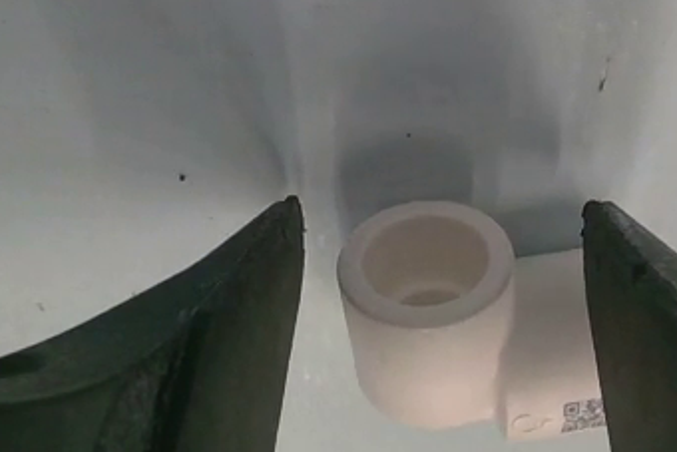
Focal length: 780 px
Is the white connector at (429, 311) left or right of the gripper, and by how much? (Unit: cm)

left 0.2

